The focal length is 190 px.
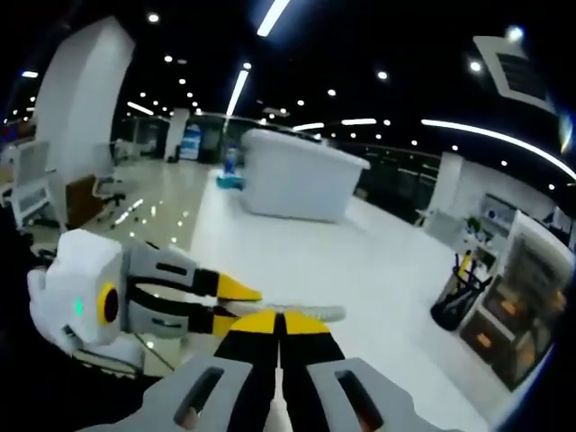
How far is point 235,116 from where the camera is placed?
5.443 metres

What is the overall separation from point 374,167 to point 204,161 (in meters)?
5.356

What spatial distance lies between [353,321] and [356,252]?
26.4cm

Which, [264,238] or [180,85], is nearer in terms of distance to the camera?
[264,238]

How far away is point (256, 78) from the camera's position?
3.469 m

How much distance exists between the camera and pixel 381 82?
96.02 inches

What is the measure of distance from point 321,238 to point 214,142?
6.118 metres

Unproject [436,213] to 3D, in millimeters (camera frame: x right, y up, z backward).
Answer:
(1695, 101, -1601)

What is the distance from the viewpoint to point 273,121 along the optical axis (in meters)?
5.575

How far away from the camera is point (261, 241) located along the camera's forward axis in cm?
41.8

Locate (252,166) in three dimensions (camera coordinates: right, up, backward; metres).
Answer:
(-0.089, 0.164, -0.530)

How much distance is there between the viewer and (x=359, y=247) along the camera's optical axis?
51.1 cm

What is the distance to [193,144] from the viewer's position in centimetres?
534.4

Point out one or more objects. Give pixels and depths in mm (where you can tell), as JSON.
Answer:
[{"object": "black pen holder", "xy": [452, 307]}, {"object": "large white box", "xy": [302, 176], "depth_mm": 543}, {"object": "desk", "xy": [360, 270], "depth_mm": 383}]

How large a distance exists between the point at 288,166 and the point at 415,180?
209.23 inches

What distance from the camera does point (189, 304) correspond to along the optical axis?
144 mm

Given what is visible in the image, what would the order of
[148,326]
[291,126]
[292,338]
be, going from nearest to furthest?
[292,338] < [148,326] < [291,126]

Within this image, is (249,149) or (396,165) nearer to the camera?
(249,149)
